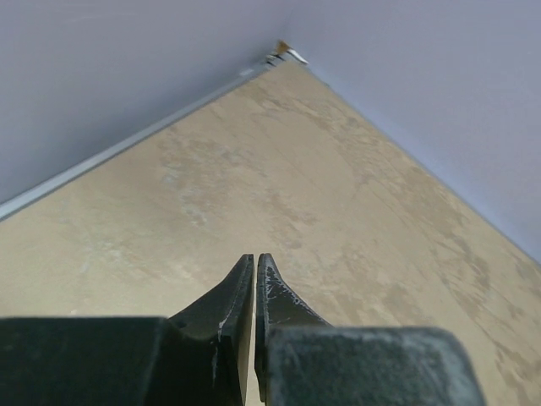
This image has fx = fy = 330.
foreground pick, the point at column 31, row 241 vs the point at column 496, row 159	The point at column 31, row 241.
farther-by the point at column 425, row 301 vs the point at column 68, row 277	11.8 centimeters.
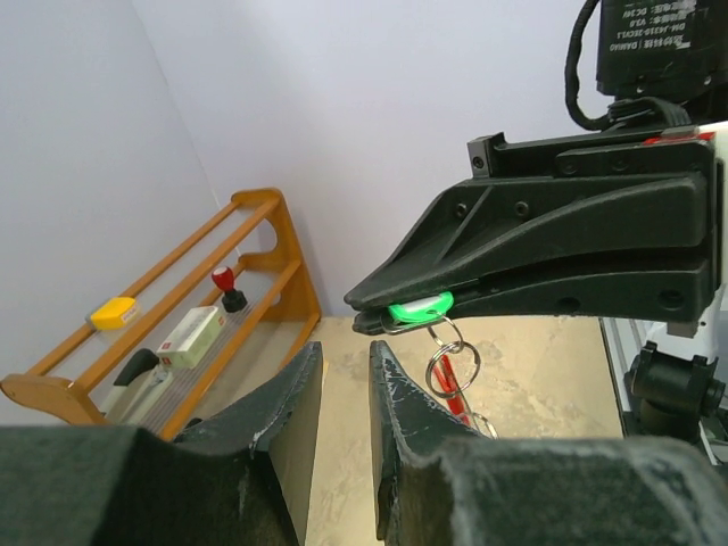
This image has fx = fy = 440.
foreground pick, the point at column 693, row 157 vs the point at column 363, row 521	The point at column 693, row 157.
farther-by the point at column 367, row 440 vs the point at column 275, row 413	58.8 centimeters.
